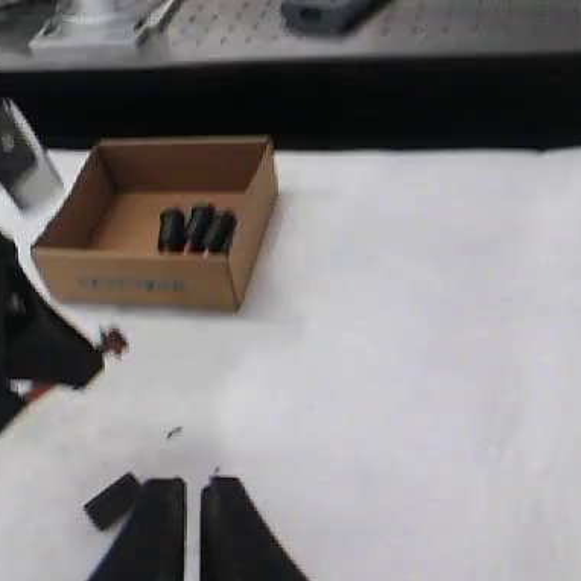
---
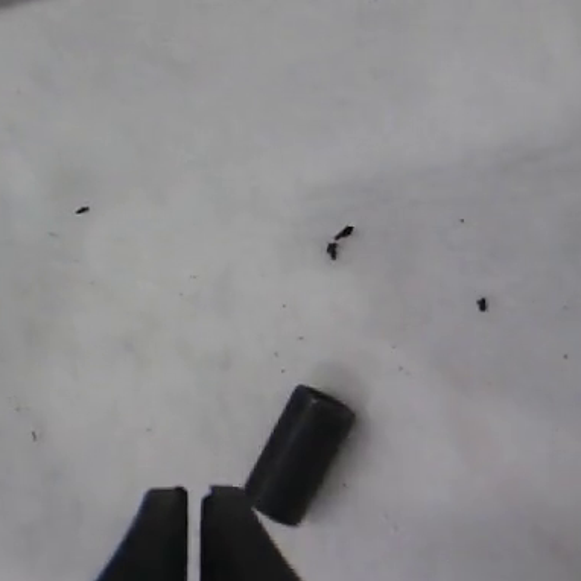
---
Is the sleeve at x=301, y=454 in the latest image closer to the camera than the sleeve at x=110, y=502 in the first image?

Yep

